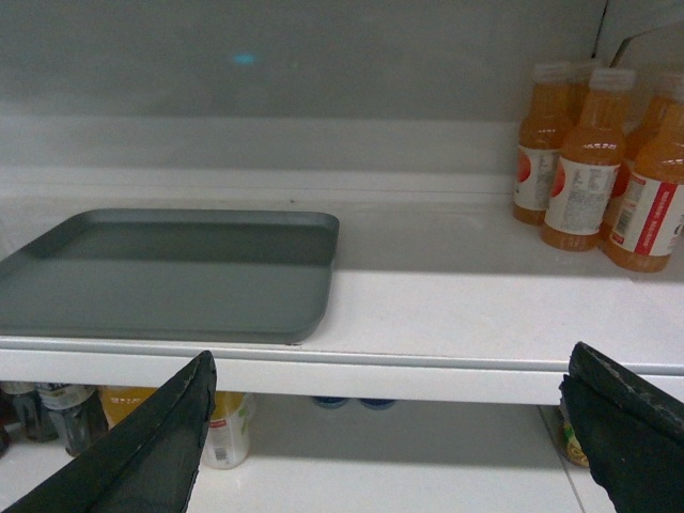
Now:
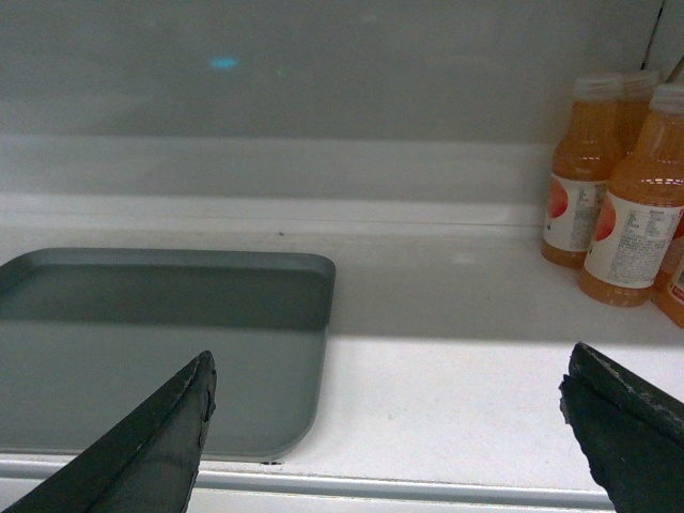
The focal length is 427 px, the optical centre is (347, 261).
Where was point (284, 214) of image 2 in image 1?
[295, 184]
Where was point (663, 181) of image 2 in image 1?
[600, 145]
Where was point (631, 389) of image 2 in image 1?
on the gripper
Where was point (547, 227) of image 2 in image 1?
[516, 191]
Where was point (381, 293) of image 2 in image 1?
[376, 242]
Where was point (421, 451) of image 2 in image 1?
[405, 338]
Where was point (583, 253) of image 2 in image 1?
[544, 211]
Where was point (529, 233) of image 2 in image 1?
[504, 200]
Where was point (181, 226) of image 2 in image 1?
[206, 195]
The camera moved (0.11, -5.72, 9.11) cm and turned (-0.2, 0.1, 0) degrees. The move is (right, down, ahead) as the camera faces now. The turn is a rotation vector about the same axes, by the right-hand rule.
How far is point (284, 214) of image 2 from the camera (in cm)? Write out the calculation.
In image 1: (295, 184)
Lens distortion: small
Corrected for the turn = (295, 184) rotated by (0.2, -0.1, 0) degrees = (294, 182)
Shift in y = 182 − 214 = -32 px
Pixels from centre = 182 − 261 = -79 px
Depth = (focal length × move down − pixels from centre × move ahead) ÷ shift = (427 × (-5.72) − (-79) × 9.11) ÷ (-32) = (-2442.44 − (-719.69)) ÷ (-32) = -1722.75 ÷ (-32) = 53.8 cm
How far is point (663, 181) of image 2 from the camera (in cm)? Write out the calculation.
In image 1: (600, 145)
Lens distortion: small
Corrected for the turn = (600, 145) rotated by (0.2, -0.1, 0) degrees = (599, 144)
Shift in x = 599 − 663 = -64 px
Pixels from centre = 599 − 347 = 252 px
Depth = (focal length × move right − pixels from centre × move ahead) ÷ shift = (427 × 0.11 − 252 × 9.11) ÷ (-64) = (46.97 − 2295.72) ÷ (-64) = -2248.75 ÷ (-64) = 35.1 cm
